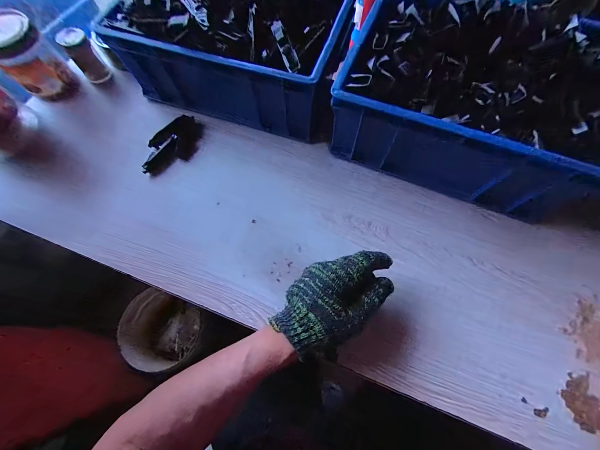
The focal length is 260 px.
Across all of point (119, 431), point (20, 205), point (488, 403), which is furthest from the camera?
point (20, 205)

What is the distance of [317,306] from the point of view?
0.935ft

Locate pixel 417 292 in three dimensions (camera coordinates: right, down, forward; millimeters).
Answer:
(163, 93, 361)

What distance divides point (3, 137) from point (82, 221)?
32.1cm

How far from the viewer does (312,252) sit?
382 mm

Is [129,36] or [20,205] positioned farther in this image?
[20,205]

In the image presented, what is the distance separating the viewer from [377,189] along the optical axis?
41.3cm

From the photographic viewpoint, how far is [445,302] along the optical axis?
1.161ft

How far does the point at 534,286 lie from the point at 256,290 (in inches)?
15.34

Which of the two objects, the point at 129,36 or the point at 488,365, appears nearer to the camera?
the point at 488,365

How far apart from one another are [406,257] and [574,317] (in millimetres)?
224

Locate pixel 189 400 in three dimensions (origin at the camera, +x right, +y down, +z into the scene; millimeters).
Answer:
(-119, 191, 284)

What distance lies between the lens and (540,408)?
12.19 inches

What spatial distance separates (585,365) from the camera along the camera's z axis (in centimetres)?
32.4

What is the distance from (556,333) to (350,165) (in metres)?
0.356

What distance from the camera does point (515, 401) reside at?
0.313 metres

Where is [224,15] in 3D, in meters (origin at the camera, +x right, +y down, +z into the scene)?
(-0.102, -0.284, 0.353)

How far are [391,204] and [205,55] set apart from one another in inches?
13.63

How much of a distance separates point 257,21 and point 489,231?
17.29 inches

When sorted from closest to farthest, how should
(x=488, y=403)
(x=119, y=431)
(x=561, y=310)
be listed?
(x=119, y=431) → (x=488, y=403) → (x=561, y=310)

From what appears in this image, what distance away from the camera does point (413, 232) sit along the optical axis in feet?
1.288

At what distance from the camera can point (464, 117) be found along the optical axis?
0.313 metres

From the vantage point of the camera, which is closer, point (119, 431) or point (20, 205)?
point (119, 431)
